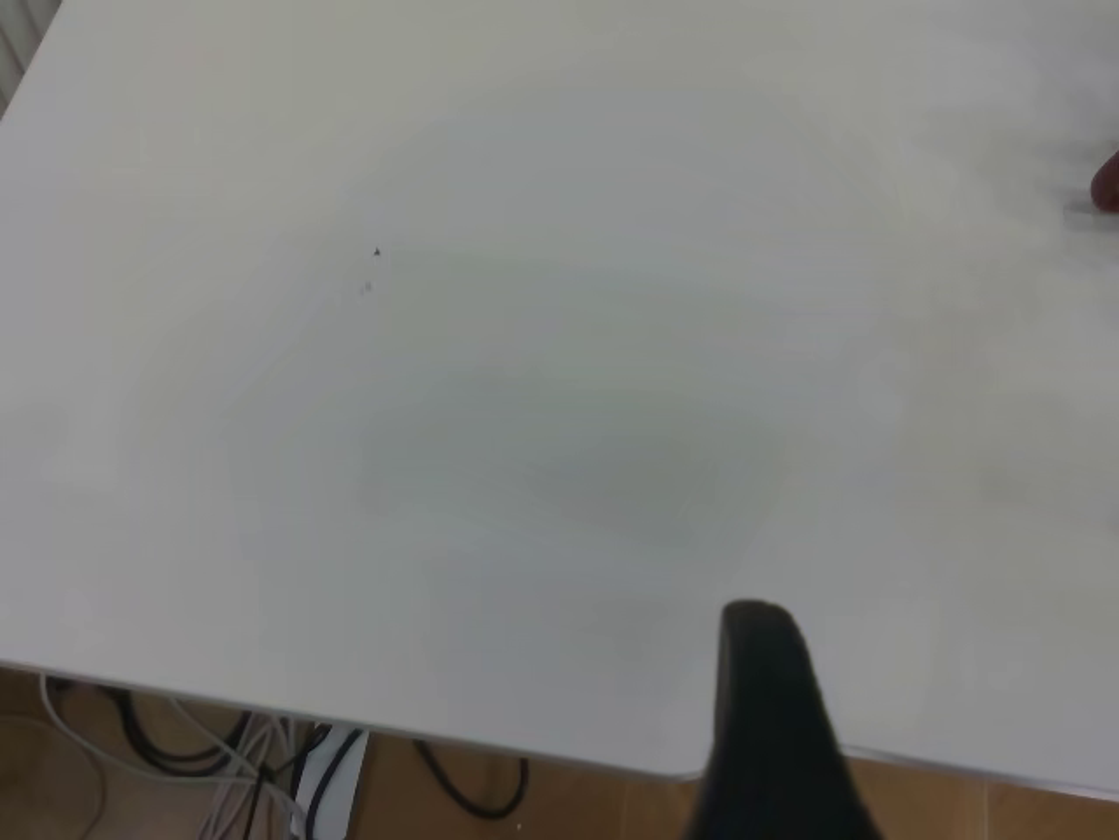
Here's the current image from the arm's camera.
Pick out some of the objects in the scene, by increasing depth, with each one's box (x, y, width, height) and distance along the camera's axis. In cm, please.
1. white cable: [38, 674, 268, 162], 152.1 cm
2. black cable: [101, 686, 151, 91], 155.8 cm

